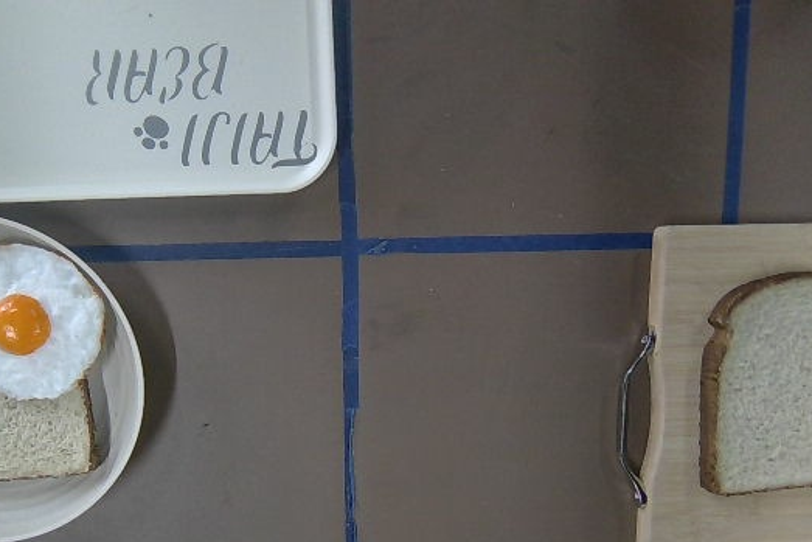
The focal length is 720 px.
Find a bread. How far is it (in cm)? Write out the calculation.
Location: (777, 356)
Opposite edges: (775, 275), (775, 488)
Size in pixels = 488 - 275 = 213 px
True size ≈ 13.5 cm
Distance from the camera = focal length × true size / size in pixels = 720 × 13.5 / 213 = 45.6 cm
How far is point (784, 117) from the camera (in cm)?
44.1
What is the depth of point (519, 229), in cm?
44.7
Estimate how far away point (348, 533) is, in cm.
47.7
